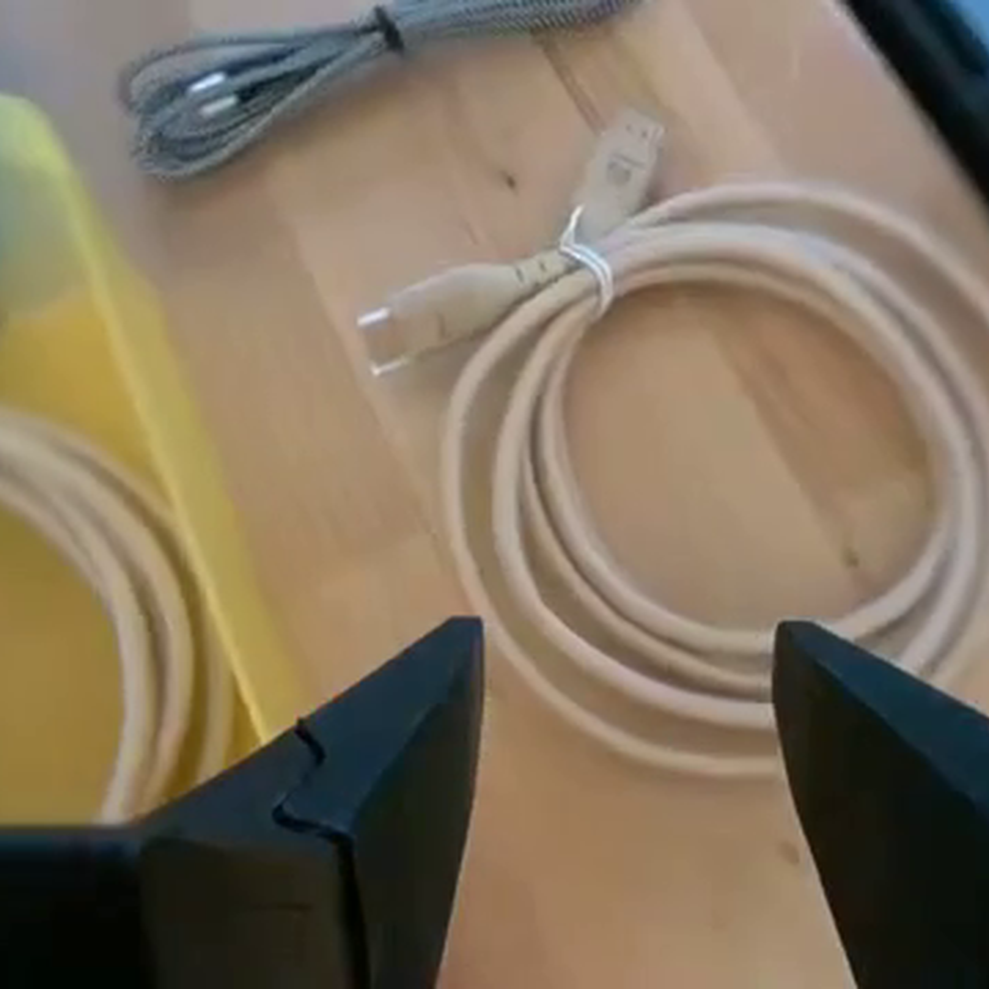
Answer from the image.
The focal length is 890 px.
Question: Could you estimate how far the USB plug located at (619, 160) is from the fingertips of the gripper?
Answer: Approximately 7.6 inches.

